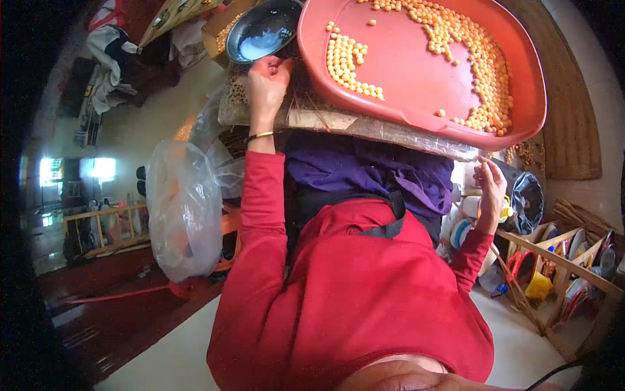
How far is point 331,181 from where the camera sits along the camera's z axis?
449 mm

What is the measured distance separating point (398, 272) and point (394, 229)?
0.096 m

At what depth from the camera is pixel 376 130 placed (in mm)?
348

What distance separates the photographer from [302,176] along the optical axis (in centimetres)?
46.1

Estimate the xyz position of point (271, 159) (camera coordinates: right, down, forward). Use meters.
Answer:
(-0.097, -0.059, 0.308)

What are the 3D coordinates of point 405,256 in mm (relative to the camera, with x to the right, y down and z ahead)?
(100, 83, 252)

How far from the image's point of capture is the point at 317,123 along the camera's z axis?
0.365 meters

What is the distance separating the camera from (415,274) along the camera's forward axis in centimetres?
23.4

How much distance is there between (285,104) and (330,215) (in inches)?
9.36

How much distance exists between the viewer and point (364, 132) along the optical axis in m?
0.353

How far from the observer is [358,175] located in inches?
17.48

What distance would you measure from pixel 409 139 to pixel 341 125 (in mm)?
128

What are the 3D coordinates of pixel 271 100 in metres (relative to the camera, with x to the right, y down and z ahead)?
(-0.091, -0.143, 0.268)

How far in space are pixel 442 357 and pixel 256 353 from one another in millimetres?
181

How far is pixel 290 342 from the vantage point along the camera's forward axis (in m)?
0.142

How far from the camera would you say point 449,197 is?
0.409m
